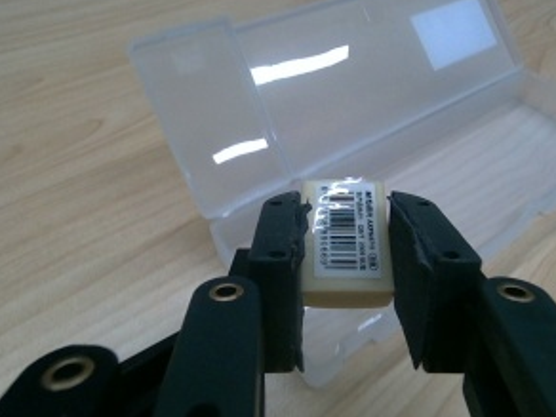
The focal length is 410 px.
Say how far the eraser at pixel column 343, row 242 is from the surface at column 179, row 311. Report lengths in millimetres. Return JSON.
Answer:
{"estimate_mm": 92}
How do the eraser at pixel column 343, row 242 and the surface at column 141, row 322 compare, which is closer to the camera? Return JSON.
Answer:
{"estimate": "eraser at pixel column 343, row 242"}
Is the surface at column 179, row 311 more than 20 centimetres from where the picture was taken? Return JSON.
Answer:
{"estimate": false}
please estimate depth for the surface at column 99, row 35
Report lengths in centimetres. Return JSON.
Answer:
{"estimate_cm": 30.6}
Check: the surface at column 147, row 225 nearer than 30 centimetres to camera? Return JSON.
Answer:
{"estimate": true}
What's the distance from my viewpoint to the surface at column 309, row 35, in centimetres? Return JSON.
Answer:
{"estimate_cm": 18.7}
